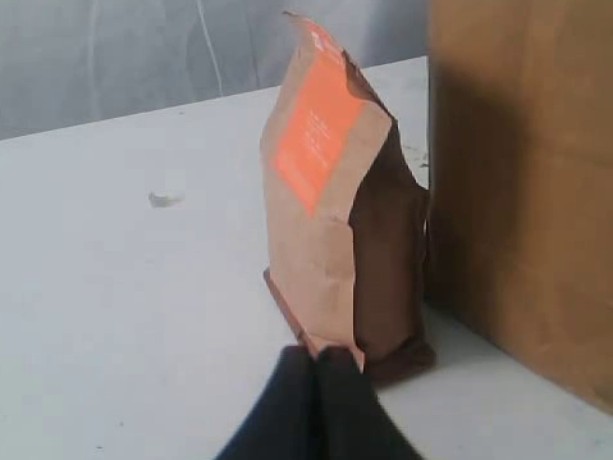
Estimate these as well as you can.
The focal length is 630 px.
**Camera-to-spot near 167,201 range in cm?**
Roughly 53.0 centimetres.

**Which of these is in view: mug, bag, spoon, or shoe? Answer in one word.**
Bag

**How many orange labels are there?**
There is one orange label.

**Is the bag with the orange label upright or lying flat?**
Standing upright

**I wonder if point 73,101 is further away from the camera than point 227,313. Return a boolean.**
True

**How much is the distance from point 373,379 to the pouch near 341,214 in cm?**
Roughly 10.4 centimetres.

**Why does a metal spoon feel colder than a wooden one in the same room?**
Metal conducts heat away from your hand faster than wood does.

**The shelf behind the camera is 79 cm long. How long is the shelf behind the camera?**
The shelf behind the camera is 79 cm long.

